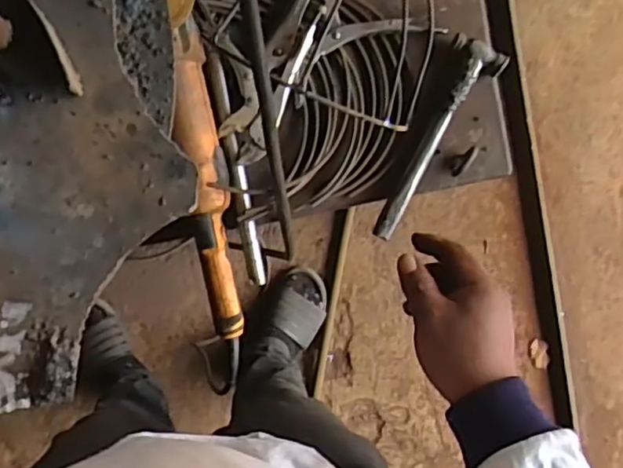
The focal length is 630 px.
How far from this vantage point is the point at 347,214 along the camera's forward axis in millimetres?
1118

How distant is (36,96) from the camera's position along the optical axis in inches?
13.45

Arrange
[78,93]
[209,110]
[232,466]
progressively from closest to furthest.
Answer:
[232,466]
[78,93]
[209,110]

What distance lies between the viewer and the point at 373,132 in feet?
2.141

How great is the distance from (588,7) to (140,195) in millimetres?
1060

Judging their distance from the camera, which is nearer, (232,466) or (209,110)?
(232,466)

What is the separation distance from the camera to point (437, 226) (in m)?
1.148

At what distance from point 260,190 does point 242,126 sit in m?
0.066

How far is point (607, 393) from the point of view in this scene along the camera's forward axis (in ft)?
3.887

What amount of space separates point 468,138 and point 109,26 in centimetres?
42.0

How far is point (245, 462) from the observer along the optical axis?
314 mm

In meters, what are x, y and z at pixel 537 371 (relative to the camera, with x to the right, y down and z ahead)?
(0.419, 0.253, 1.160)

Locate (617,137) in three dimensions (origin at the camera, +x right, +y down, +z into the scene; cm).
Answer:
(56.4, -17.8, 115.4)

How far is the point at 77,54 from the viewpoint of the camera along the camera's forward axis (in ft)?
1.129

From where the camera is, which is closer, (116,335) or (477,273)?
(477,273)

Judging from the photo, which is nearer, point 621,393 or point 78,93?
point 78,93

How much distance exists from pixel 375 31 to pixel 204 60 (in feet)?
0.577

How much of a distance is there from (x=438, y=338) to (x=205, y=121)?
316 mm

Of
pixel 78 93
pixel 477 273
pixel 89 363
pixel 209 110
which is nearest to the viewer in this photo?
pixel 78 93

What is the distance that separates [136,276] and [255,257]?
1.764 feet

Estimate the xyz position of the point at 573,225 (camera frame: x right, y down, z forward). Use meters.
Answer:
(0.490, -0.015, 1.175)

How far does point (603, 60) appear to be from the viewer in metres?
1.138

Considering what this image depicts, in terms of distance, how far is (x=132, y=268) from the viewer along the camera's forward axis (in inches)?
43.80
